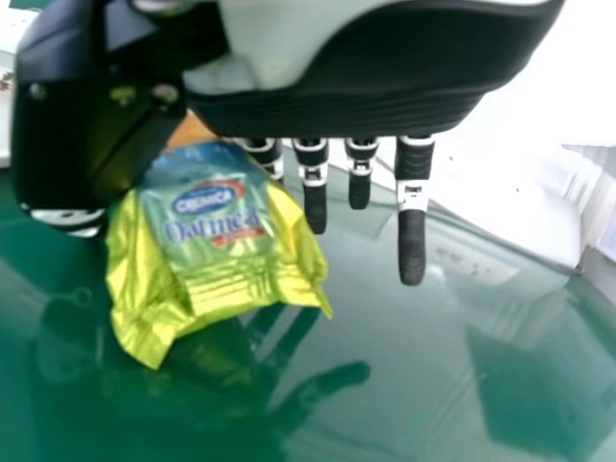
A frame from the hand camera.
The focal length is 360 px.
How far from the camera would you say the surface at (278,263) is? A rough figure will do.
91mm

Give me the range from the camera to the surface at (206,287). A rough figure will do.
89mm

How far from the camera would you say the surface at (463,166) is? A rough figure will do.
503mm

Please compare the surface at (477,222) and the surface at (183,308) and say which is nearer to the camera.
the surface at (183,308)

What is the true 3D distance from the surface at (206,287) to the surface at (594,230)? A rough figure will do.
656mm

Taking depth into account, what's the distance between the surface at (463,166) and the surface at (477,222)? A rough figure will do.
90mm

